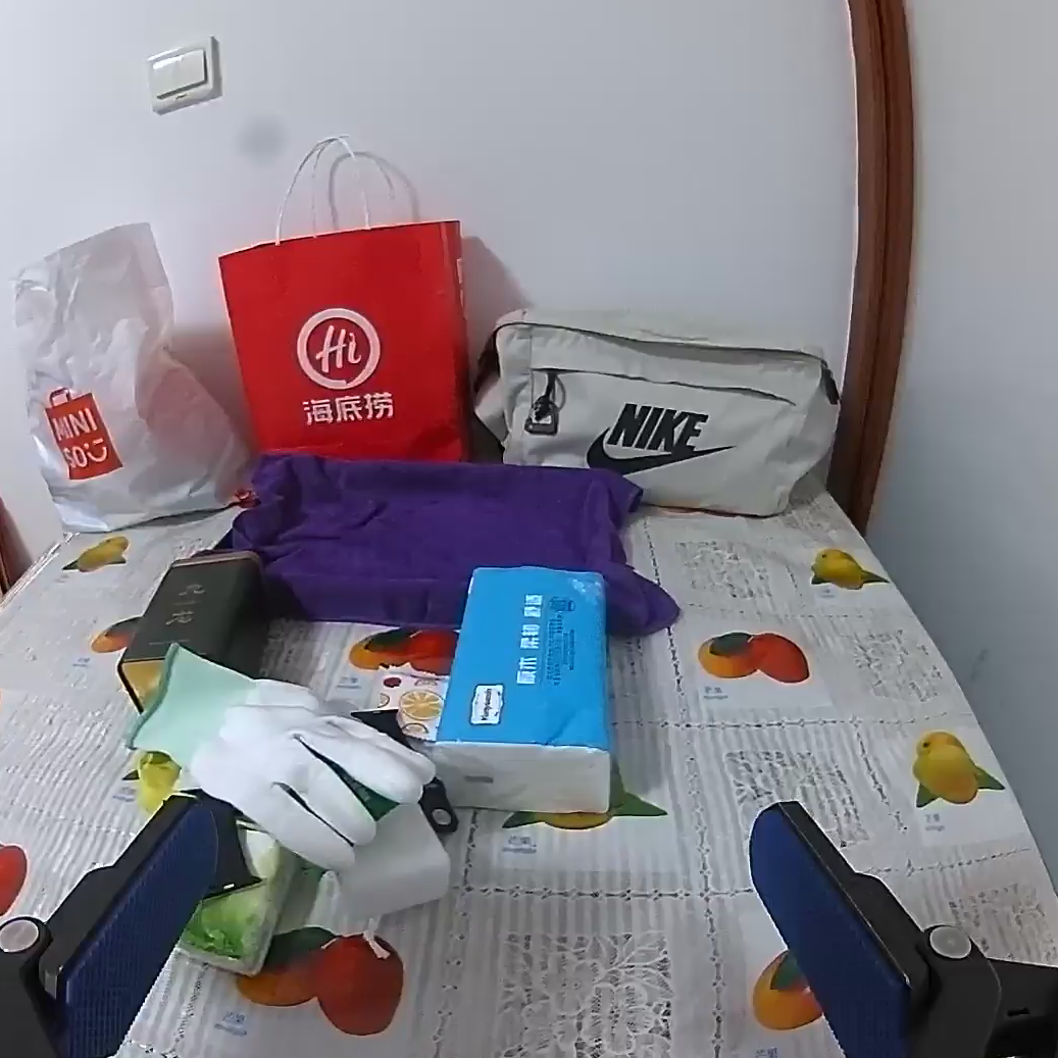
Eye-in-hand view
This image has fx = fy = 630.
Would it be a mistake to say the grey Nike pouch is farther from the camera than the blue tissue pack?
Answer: no
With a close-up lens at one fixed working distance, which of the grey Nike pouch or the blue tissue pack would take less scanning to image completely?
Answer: the blue tissue pack
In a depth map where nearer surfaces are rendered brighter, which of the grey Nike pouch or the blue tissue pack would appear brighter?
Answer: the blue tissue pack
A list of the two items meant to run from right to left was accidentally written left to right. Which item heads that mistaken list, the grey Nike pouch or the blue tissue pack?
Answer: the blue tissue pack
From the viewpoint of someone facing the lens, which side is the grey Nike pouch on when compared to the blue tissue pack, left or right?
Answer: left
